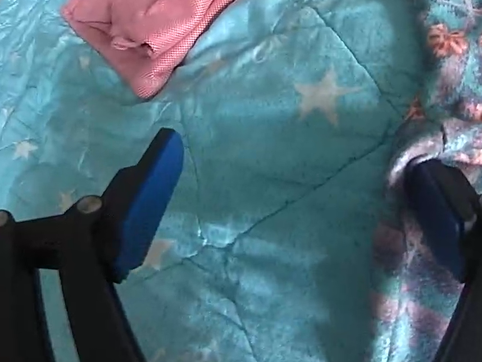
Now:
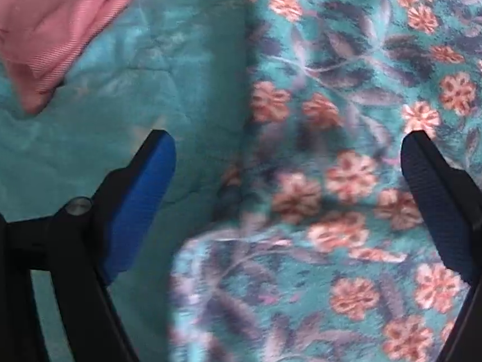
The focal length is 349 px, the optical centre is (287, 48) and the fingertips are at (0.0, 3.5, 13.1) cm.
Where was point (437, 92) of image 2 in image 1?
out of view
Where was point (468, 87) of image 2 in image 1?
out of view
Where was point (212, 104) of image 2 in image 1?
[388, 49]
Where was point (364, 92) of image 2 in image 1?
out of view
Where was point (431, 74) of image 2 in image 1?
out of view
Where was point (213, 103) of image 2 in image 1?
[389, 48]
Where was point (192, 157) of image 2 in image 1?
[375, 104]
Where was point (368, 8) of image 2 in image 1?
out of view
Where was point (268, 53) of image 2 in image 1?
out of view
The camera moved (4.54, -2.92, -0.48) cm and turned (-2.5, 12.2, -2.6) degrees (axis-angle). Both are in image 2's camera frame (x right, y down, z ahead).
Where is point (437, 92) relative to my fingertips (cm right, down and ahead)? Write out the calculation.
In image 1: out of view, so can't triangulate
Depth ≈ 14.8 cm
Right of the camera ≈ 6.9 cm
Down from the camera ≈ 2.0 cm
Offset = (right, down, depth) - fingertips = (6.9, 2.0, 14.8) - (0.0, 3.5, 13.1) = (6.9, -1.5, 1.7) cm
Would the fingertips close on that exact spot? no
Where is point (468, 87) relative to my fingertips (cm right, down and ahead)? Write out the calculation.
In image 1: out of view, so can't triangulate
Depth ≈ 14.7 cm
Right of the camera ≈ 8.5 cm
Down from the camera ≈ 1.8 cm
Offset = (right, down, depth) - fingertips = (8.5, 1.8, 14.7) - (0.0, 3.5, 13.1) = (8.5, -1.7, 1.6) cm
Would the fingertips close on that exact spot? no
